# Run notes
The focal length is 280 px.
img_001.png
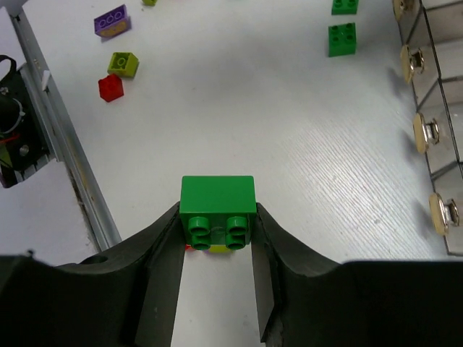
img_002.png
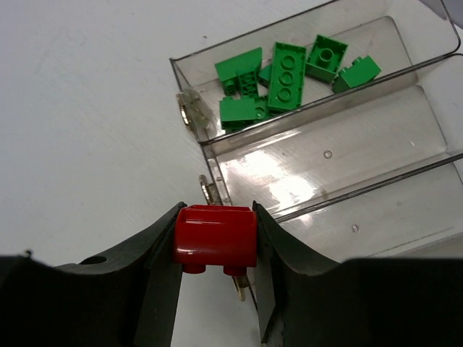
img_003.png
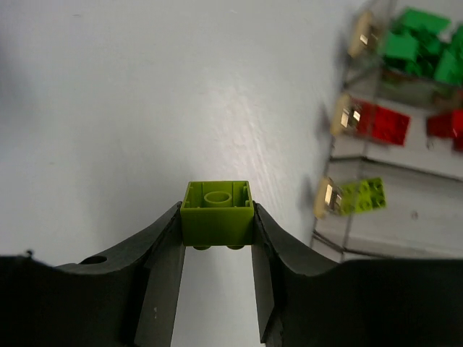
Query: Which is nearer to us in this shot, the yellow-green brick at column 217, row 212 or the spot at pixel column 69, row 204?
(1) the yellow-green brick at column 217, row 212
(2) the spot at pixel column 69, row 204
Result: 1
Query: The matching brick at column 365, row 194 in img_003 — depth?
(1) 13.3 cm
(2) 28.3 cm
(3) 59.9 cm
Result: 2
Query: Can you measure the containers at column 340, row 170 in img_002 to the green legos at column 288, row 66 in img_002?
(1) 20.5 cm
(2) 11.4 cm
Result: 2
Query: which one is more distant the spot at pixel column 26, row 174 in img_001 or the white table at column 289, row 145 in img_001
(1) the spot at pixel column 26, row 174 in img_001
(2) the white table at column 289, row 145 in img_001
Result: 1
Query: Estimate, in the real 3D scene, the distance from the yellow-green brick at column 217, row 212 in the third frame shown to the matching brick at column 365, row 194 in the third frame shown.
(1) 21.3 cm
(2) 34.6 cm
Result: 1
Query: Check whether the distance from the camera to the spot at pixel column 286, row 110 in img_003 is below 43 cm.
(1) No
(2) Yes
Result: 2
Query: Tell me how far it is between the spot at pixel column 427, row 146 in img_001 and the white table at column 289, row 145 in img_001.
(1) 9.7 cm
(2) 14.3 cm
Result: 2
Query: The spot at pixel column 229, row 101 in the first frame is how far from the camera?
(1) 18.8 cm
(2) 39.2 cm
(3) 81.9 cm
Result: 2
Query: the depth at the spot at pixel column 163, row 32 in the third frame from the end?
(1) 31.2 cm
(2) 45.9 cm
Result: 2
